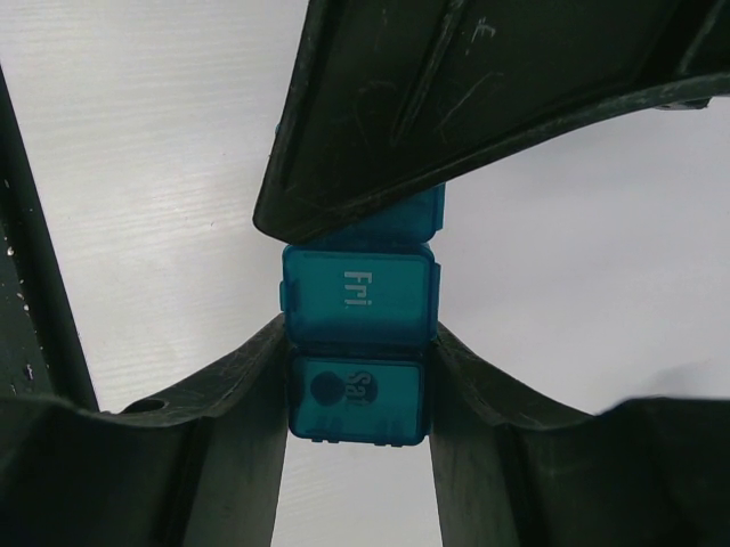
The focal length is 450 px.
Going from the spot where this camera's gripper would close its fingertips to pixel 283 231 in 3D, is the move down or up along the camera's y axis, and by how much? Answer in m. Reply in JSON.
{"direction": "up", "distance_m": 0.027}

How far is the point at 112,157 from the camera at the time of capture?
0.779ft

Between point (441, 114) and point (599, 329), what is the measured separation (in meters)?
0.289

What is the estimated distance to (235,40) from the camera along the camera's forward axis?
0.241m

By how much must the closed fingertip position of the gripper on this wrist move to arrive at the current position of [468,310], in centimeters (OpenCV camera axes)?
(7.0, 0.7, 14.6)

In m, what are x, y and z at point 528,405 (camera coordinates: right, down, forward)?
(0.028, 0.023, 0.076)

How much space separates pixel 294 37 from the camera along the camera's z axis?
0.811ft

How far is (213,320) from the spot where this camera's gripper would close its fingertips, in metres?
0.143

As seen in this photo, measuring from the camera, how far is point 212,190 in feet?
0.823

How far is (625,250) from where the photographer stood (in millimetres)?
315

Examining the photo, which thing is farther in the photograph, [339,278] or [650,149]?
[650,149]

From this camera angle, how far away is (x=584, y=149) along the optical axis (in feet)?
0.970

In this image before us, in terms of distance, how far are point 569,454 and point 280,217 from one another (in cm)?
7.4

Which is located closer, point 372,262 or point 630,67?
point 630,67

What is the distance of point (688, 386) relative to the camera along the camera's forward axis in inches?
13.65

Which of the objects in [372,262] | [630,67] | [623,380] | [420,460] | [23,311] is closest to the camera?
[630,67]

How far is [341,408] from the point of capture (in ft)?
0.414

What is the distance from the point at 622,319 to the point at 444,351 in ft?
0.888

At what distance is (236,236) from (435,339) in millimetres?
169

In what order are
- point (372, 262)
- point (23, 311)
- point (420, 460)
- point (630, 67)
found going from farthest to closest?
point (420, 460), point (23, 311), point (372, 262), point (630, 67)

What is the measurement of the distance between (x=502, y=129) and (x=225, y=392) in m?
0.073

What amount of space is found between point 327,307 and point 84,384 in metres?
0.207

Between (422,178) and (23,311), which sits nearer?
(422,178)

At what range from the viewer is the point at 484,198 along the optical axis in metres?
0.286

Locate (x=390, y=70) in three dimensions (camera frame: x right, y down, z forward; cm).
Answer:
(0.4, -3.8, 8.4)

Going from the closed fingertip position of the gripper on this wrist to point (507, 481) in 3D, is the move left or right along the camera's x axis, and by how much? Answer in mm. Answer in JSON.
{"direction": "right", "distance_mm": 21}

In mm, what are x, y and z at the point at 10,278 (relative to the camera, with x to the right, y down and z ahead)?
(-190, 3, 236)
